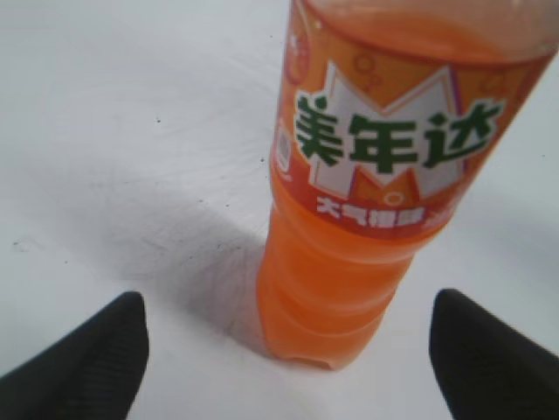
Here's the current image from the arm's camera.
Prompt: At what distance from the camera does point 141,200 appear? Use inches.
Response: 10.3

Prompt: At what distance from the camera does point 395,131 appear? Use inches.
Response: 3.6

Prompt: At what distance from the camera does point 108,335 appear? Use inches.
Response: 3.8

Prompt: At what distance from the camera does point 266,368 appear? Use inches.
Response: 8.1

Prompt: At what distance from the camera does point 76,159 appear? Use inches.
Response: 10.9

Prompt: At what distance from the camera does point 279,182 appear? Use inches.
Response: 5.0

